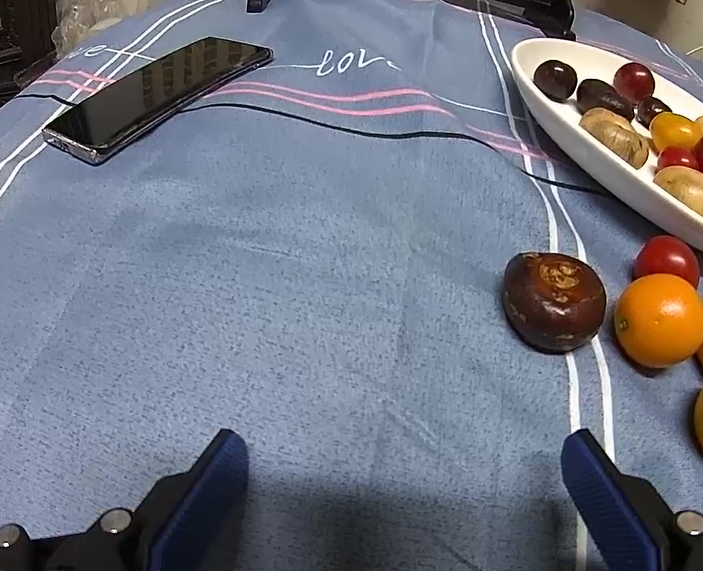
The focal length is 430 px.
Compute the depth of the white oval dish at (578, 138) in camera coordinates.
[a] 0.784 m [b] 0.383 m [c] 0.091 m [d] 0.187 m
[d] 0.187 m

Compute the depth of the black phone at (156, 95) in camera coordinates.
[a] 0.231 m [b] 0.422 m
[a] 0.231 m

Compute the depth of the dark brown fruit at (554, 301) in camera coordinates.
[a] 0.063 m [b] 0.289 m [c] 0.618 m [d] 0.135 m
[d] 0.135 m

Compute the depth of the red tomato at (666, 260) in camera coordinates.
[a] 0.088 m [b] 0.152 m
[b] 0.152 m

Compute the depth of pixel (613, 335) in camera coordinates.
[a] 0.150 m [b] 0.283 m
[a] 0.150 m

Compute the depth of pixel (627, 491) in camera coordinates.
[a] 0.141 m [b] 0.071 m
[b] 0.071 m

